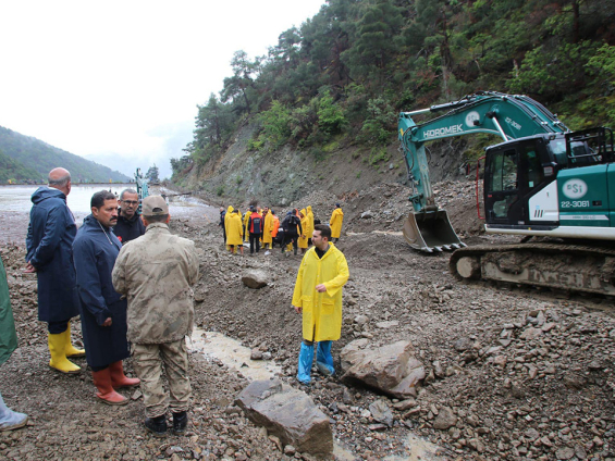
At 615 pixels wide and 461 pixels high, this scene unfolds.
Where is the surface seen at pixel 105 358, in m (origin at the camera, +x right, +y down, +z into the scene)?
(-1.71, 1.08, 3.05)

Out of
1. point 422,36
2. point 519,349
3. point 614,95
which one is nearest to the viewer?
point 519,349

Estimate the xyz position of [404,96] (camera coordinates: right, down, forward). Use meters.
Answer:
(5.32, -7.48, 21.31)

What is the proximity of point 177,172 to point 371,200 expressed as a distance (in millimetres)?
57621

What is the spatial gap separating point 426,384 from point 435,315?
151cm

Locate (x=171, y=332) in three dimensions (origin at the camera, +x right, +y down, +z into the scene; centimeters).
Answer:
(-100, 74, 268)

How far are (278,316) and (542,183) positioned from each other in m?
4.82

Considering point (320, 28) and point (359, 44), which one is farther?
point (320, 28)

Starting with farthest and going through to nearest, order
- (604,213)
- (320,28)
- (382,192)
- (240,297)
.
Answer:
(320,28)
(382,192)
(240,297)
(604,213)

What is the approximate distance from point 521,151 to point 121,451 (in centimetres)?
704

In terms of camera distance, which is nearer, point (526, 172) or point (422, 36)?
point (526, 172)

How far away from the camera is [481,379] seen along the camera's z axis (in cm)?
412

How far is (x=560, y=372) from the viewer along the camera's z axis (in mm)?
3929

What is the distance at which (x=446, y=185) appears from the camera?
606 inches

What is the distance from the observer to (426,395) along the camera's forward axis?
4.11 metres

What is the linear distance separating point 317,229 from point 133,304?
2.14 metres

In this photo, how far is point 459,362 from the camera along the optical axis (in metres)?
4.46

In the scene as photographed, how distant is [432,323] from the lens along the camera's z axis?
5.33m

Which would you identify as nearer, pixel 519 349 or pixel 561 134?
pixel 519 349

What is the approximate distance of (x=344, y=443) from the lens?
3.55 meters

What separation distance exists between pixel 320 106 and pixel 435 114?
33.7 feet

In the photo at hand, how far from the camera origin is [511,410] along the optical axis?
3.74 metres

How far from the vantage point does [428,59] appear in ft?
71.6
